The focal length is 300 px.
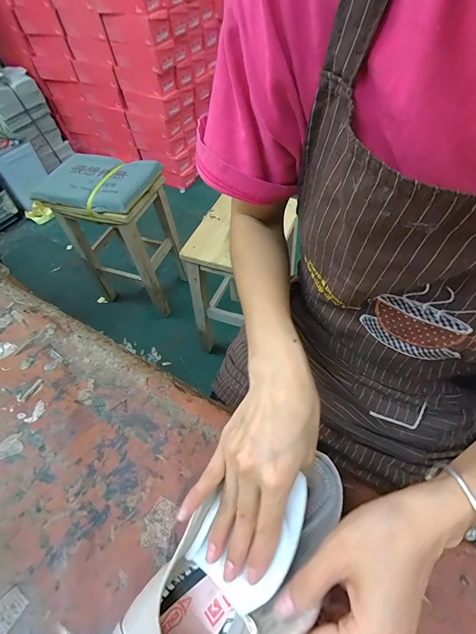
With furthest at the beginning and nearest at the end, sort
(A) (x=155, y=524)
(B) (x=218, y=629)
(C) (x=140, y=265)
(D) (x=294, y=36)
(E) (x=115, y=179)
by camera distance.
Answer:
(C) (x=140, y=265) → (E) (x=115, y=179) → (A) (x=155, y=524) → (B) (x=218, y=629) → (D) (x=294, y=36)

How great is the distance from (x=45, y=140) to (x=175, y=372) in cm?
181.3

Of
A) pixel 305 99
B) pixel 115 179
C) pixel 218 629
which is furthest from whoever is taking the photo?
pixel 115 179

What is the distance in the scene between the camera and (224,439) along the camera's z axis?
25.2 cm

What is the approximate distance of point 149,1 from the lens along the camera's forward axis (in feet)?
3.765

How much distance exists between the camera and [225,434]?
254mm

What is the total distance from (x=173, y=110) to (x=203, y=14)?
1.355ft

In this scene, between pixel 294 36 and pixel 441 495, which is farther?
pixel 441 495

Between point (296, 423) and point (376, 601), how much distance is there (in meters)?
0.110

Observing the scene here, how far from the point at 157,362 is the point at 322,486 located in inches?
39.17

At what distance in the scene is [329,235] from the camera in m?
0.231

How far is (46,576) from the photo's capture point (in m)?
0.261

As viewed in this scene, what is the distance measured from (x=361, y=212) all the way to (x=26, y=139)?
229.5cm

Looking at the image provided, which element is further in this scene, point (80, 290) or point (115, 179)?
point (80, 290)

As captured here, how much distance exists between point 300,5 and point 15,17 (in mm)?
2005

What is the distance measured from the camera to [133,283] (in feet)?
4.360

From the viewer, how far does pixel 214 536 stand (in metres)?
0.241

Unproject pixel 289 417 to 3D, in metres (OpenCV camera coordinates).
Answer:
(0.039, 0.077, 0.234)

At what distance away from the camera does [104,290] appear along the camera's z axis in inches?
54.26

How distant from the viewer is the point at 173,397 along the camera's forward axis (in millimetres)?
348

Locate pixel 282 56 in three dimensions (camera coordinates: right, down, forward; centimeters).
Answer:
(2.8, -16.4, 19.1)

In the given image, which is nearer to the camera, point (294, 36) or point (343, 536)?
point (294, 36)

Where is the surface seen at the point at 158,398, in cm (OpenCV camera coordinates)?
(-9.2, 9.4, 35.1)
